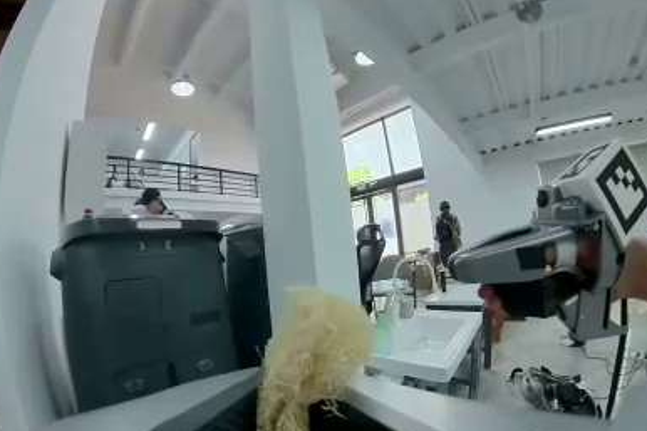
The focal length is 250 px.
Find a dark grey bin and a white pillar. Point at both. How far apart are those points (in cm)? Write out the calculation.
Dark grey bin: pixel (146, 316), depth ≈ 66.1 cm
White pillar: pixel (299, 124), depth ≈ 71.7 cm
Gap across the image ≈ 72.0 cm
Depth gap = 71.7 − 66.1 = 5.6 cm
Straight-line distance = √(gap across the image² + depth gap²) = √(72.0² + 5.6²) = 72.2 cm
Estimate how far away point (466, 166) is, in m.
4.475
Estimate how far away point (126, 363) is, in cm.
60.6
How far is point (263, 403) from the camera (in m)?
0.086
